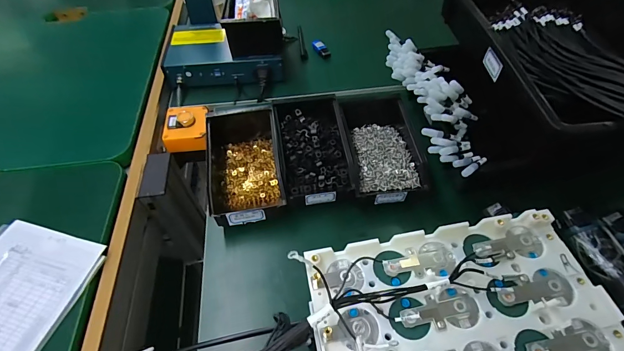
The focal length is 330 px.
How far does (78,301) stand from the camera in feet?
1.24

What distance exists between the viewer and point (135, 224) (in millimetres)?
463

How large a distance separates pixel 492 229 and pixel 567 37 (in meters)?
0.48

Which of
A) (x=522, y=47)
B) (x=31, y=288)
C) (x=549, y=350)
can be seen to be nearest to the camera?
(x=549, y=350)

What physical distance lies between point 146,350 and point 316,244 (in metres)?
0.24

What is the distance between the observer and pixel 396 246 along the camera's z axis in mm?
300

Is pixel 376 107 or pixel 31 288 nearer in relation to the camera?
pixel 31 288

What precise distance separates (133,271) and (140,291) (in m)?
0.03

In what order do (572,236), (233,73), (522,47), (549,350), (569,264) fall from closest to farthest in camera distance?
(549,350) < (569,264) < (572,236) < (522,47) < (233,73)

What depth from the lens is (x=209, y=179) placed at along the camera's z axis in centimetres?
44.4

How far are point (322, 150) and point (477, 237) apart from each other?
10.16 inches

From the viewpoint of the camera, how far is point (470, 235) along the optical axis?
30.7 centimetres

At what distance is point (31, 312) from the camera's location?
0.37 meters

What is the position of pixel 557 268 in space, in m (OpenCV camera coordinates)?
(0.212, 0.080, 0.285)

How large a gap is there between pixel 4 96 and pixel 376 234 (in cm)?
80.2

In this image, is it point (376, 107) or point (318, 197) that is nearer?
point (318, 197)

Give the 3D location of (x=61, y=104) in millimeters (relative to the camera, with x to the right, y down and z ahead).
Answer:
(-563, -160, 753)

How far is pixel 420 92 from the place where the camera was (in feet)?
1.59

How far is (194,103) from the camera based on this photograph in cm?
65.4

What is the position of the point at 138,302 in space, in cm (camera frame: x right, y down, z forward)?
(-23.2, 17.0, 44.6)

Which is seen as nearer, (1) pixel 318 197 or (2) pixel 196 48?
(1) pixel 318 197

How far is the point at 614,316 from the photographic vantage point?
0.849 feet

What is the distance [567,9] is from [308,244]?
0.68 metres
